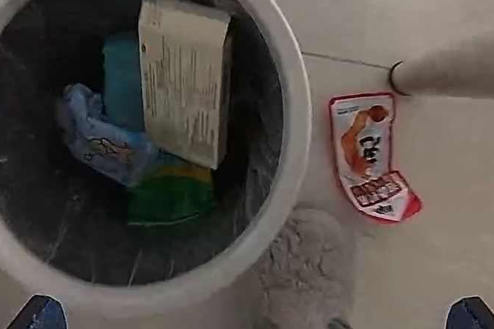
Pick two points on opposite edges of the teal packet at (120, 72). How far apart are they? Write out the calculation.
Physical size ≈ 8.7 cm
Endpoints: (118, 33), (124, 128)
Apparent size = √((124 - 118)² + (128 - 33)²) = 95 px
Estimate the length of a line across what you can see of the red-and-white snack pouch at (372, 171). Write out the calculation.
Physical size ≈ 15.7 cm
Endpoints: (356, 94), (383, 222)
Apparent size = √((383 - 356)² + (222 - 94)²) = 131 px
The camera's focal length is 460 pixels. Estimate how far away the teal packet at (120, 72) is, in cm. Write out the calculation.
Distance from the camera = focal length × physical size / apparent size = 460 × 8.7 / 95 = 42.1 cm
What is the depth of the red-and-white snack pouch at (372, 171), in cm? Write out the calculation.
Distance from the camera = focal length × physical size / apparent size = 460 × 15.7 / 131 = 55.1 cm
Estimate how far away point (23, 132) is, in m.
0.348
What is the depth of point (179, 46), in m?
0.340
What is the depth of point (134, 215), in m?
0.429
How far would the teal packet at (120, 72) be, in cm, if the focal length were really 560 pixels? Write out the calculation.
Distance from the camera = focal length × physical size / apparent size = 560 × 8.7 / 95 = 51.3 cm
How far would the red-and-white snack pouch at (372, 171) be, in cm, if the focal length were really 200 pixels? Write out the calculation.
Distance from the camera = focal length × physical size / apparent size = 200 × 15.7 / 131 = 24.0 cm
